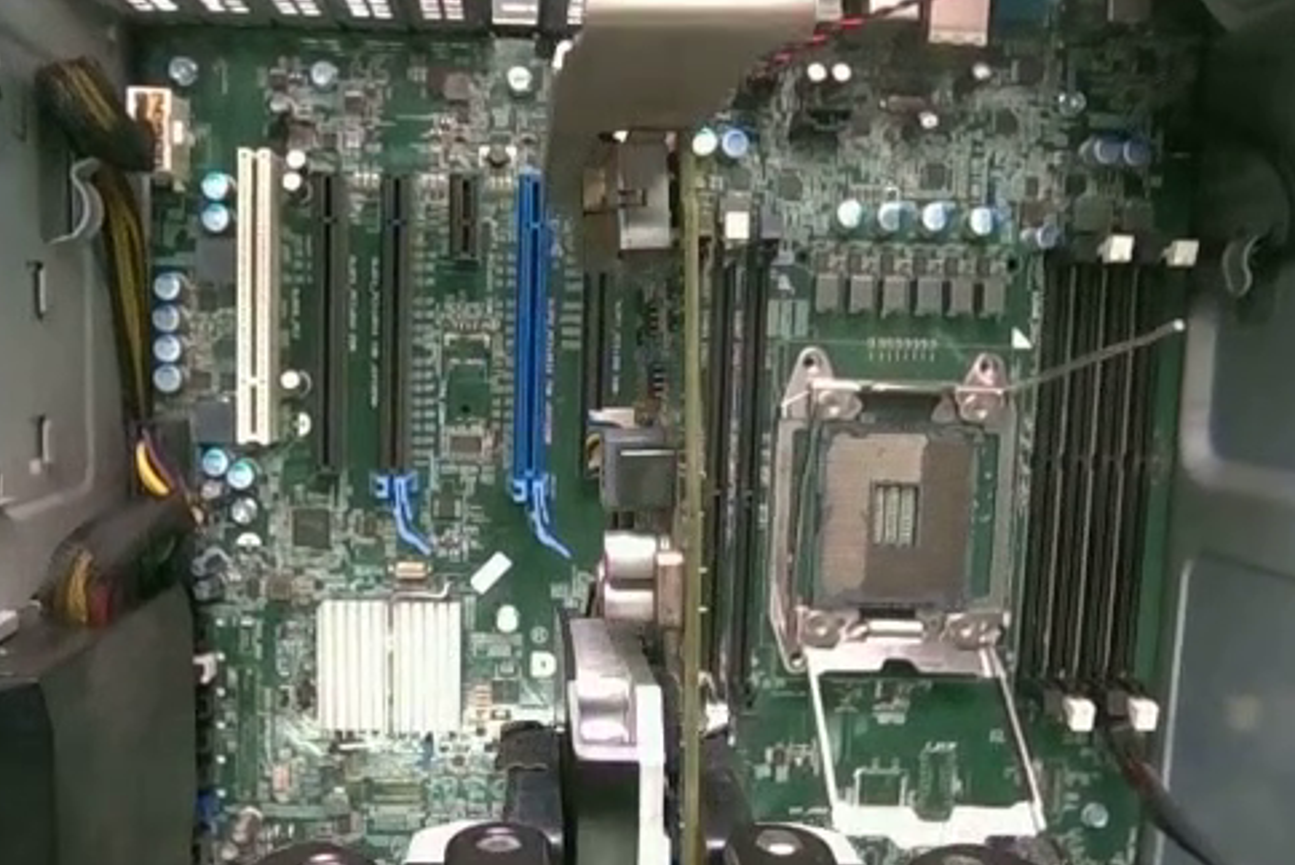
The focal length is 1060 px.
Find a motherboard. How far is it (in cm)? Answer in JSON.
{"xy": [400, 357], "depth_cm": 31.7}
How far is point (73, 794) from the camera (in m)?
0.224
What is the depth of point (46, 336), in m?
0.267
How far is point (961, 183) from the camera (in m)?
0.324
